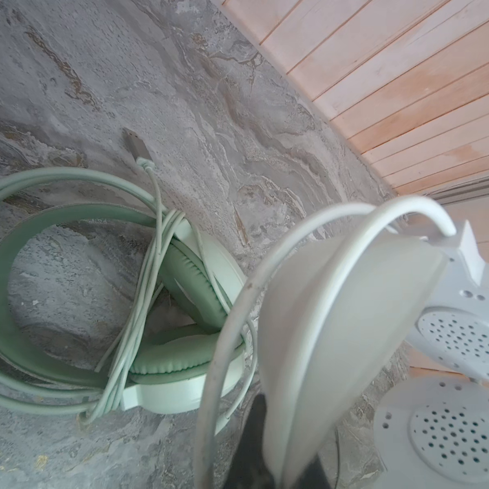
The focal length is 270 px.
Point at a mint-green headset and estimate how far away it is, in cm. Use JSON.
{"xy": [153, 375], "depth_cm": 20.7}
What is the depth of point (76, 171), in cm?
22.8
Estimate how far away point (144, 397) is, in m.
0.21
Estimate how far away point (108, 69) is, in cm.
28.0
